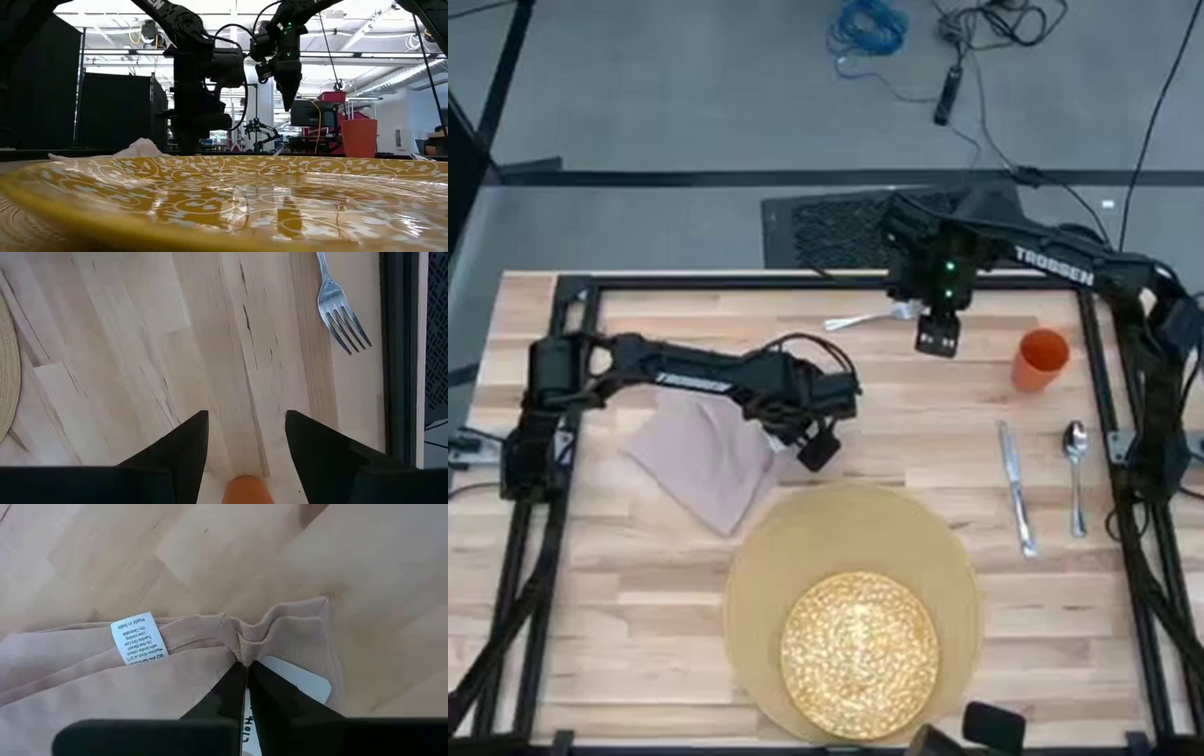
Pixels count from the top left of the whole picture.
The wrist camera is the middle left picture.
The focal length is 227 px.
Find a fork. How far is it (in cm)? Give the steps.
Location: (337, 304)
Endpoints: (318, 312), (346, 297)
Size in the image = √((346 - 318)² + (312 - 297)²) = 32 px
Physical size ≈ 2.9 cm
Distance from the camera = focal length · physical size / size in the image = 227 · 2.9 / 32 = 20.6 cm
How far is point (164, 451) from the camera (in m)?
0.064
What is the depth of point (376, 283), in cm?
21.3
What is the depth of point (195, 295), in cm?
21.7
